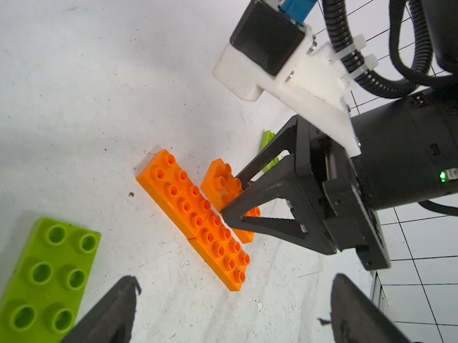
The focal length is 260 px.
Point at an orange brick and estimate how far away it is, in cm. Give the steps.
Pixel: (166, 182)
Endpoints: (150, 162), (202, 223)
Apparent span = √((202 - 150)² + (223 - 162)²) = 80 px
Actual span ≈ 6.2 cm
Distance from the camera = focal length · actual span / apparent span = 260 · 6.2 / 80 = 20.1 cm
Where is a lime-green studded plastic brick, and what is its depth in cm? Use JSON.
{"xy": [35, 316], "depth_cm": 10.9}
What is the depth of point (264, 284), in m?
0.266
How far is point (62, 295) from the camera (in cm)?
12.1
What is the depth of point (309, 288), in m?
0.343
